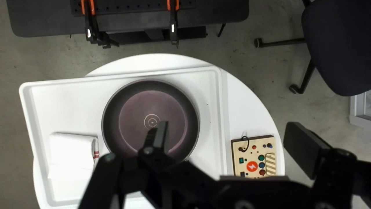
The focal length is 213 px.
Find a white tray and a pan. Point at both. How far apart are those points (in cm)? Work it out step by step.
White tray: at (66, 110), depth ≈ 71.2 cm
Pan: at (133, 110), depth ≈ 71.2 cm
Offset in the image plane ≈ 22.2 cm
Depth offset = 71.2 - 71.2 = 0.0 cm
Total distance = √(offset in the image plane² + depth offset²) = √(22.2² + 0.0²) = 22.2 cm
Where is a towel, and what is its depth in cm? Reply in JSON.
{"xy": [70, 153], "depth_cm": 71.5}
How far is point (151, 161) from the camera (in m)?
0.11
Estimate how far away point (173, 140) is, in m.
0.72
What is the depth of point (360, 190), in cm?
11.5
